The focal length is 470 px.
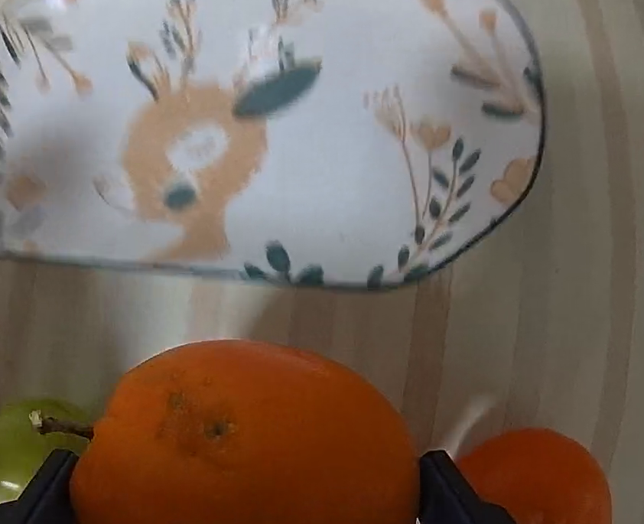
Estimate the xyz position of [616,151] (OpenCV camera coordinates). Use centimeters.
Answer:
(12.8, -5.1, 17.2)

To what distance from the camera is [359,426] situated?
0.309 ft

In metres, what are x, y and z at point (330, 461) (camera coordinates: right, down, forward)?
(0.002, 0.038, 0.086)

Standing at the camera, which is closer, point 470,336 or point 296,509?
point 296,509

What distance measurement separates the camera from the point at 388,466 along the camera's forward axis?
0.304 feet

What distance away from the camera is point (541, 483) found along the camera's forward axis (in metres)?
0.115

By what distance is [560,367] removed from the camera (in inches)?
6.32

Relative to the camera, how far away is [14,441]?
13.1 cm

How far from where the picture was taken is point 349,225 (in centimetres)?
16.5

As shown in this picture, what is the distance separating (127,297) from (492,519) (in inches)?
6.14

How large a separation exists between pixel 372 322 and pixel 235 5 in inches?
5.87

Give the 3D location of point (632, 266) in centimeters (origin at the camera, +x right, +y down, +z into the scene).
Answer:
(12.8, -0.3, 16.4)

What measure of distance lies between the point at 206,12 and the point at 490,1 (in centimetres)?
12.2

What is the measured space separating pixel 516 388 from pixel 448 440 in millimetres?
32

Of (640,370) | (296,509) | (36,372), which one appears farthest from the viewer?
(36,372)

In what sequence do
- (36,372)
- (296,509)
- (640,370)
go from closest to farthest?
1. (296,509)
2. (640,370)
3. (36,372)

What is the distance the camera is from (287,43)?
0.184 m

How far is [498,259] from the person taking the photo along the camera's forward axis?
0.555 feet

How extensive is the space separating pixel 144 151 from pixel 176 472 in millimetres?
141

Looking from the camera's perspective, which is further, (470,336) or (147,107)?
(147,107)

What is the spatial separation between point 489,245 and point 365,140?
0.060m

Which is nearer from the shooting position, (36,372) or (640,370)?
(640,370)

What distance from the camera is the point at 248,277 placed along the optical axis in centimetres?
14.8
